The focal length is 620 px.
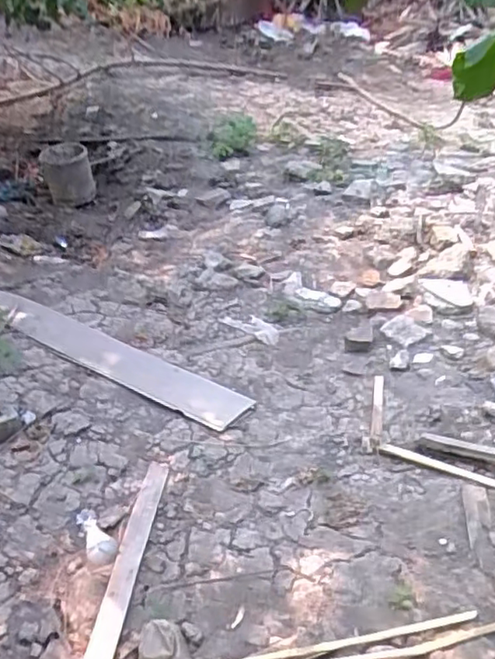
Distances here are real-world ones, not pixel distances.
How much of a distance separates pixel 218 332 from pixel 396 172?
1117mm

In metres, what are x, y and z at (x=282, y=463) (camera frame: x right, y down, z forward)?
(0.065, 0.250, 1.136)

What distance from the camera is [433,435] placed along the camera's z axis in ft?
3.904

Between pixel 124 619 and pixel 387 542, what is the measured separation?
431 mm

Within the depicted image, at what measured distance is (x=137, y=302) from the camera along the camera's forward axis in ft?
5.305

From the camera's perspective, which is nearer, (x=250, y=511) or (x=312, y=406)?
(x=250, y=511)

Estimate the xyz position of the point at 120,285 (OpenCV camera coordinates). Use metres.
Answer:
(-0.349, -0.120, 1.706)

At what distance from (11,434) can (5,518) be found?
19.4cm

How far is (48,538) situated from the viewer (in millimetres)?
974

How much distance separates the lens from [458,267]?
5.326ft

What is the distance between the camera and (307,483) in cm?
109.6

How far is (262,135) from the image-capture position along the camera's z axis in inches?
100.95

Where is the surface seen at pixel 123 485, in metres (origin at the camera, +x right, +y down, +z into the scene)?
(-0.219, 0.275, 1.076)

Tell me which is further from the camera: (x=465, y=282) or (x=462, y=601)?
(x=465, y=282)

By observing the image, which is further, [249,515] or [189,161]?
[189,161]

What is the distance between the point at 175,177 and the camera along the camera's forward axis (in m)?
2.316

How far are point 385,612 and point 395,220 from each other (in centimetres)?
125.8

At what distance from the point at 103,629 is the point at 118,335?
30.17 inches

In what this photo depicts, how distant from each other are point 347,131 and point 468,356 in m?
1.636

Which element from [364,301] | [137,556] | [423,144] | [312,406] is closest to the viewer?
[137,556]

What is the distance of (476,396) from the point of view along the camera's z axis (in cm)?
128.7

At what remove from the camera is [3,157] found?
7.865 ft

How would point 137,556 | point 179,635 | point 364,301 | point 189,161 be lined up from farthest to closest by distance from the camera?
point 189,161 > point 364,301 > point 137,556 > point 179,635
